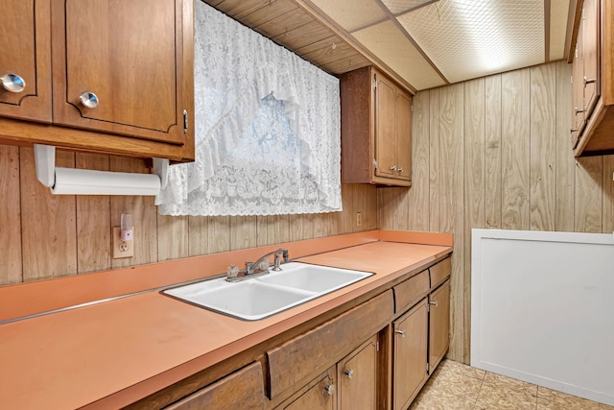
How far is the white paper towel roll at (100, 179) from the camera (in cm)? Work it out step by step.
Edge pixels: (54, 180), (161, 184)
Real span ≈ 35.6 cm
Apparent span = √((161 - 54)² + (184 - 180)²) = 107 px
Focal length ≈ 320 px
Depth = focal length · real span / apparent span = 320 · 35.6 / 107 = 106.5 cm
